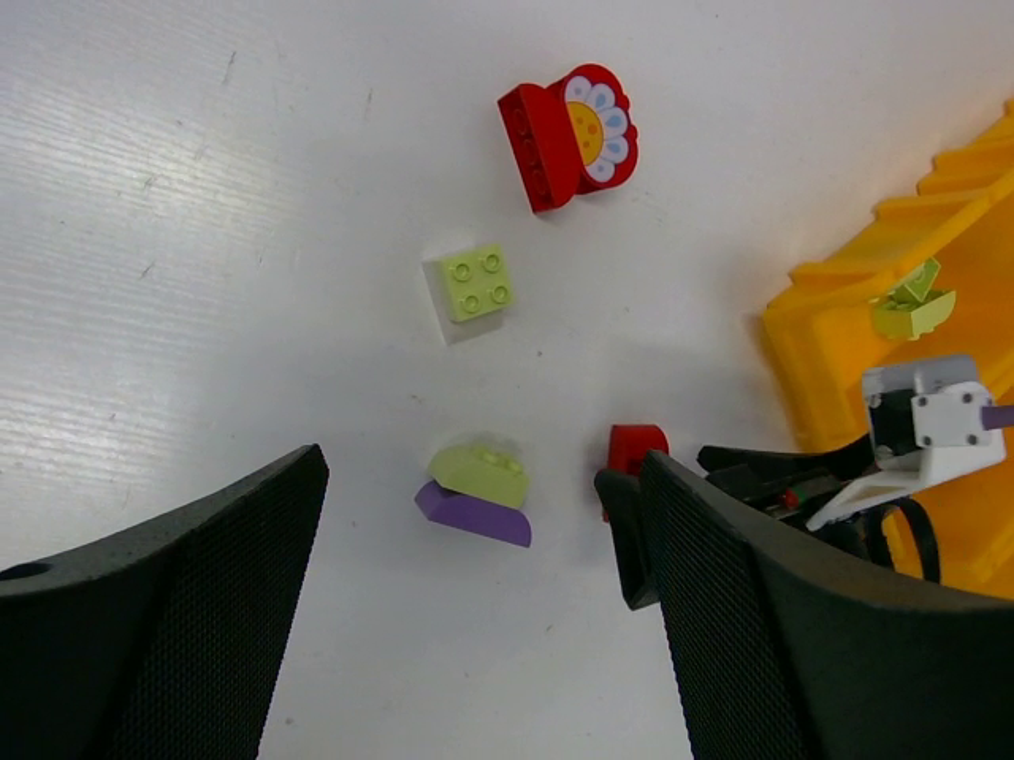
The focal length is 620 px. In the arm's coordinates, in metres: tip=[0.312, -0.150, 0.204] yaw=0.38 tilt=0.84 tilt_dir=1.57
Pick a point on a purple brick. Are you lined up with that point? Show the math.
Purple brick: at (449, 507)
Spot straight below the gripper: (356, 375)
Offset right in the picture ≈ 0.042 m
Offset up in the picture ≈ -0.067 m
Picture right, in the arm's axes = (cos(yaw), sin(yaw)) = (cos(0.38), sin(0.38)) = (0.929, 0.371)
Picture up, in the arm's axes = (-sin(yaw), cos(yaw)) = (-0.371, 0.929)
Move = offset right * picture right + offset up * picture up = 0.042 * (0.929, 0.371) + (-0.067) * (-0.371, 0.929) = (0.064, -0.047) m
Target = tip + move = (0.312, -0.150) + (0.064, -0.047) = (0.376, -0.197) m
Length of the move = sqrt(0.064^2 + (-0.047)^2) = 0.079 m
Lined up (within 0.02 m)? 0.079 >= 0.02, so no
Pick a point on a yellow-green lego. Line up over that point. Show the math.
Yellow-green lego: at (477, 471)
Spot straight below the gripper: (356, 375)
Offset right in the picture ≈ 0.058 m
Offset up in the picture ≈ -0.050 m
Picture right, in the arm's axes = (cos(yaw), sin(yaw)) = (cos(0.38), sin(0.38)) = (0.929, 0.371)
Picture up, in the arm's axes = (-sin(yaw), cos(yaw)) = (-0.371, 0.929)
Move = offset right * picture right + offset up * picture up = 0.058 * (0.929, 0.371) + (-0.050) * (-0.371, 0.929) = (0.072, -0.025) m
Target = tip + move = (0.312, -0.150) + (0.072, -0.025) = (0.384, -0.175) m
Length of the move = sqrt(0.072^2 + (-0.025)^2) = 0.076 m
Lined up before the move (within 0.02 m)? 0.076 >= 0.02, so no
